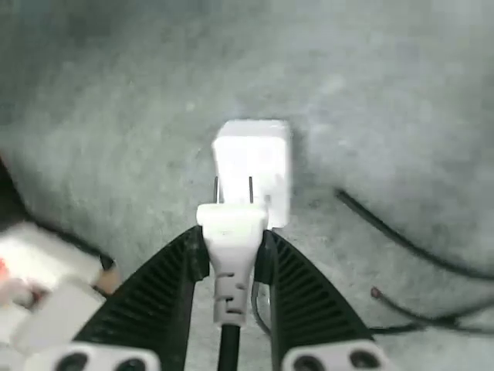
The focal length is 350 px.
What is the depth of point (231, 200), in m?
0.16
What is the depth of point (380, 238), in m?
0.18
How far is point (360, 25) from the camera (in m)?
0.13
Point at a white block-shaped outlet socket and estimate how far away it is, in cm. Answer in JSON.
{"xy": [252, 148], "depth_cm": 14.4}
